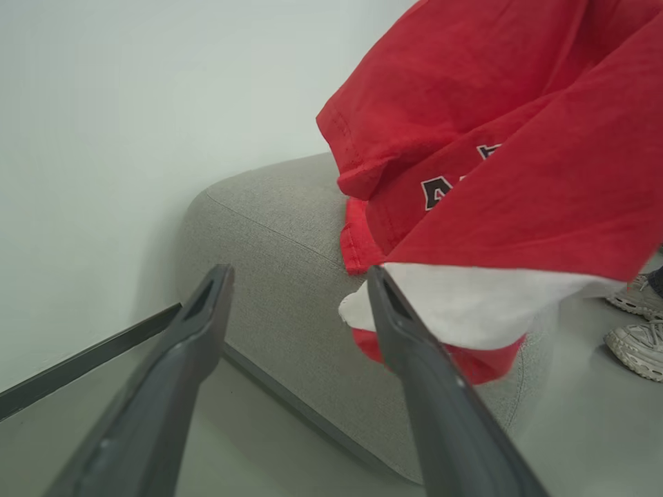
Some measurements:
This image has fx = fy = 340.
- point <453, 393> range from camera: 7.9cm
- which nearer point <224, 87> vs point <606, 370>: Point <224, 87>
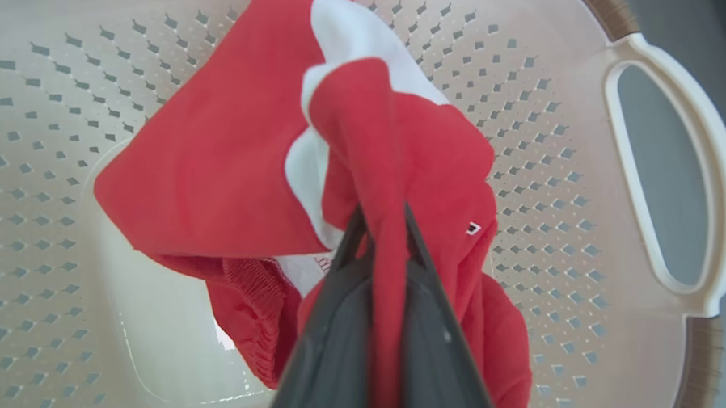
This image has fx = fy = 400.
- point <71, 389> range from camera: 20.3cm
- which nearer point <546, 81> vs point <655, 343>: Point <655, 343>
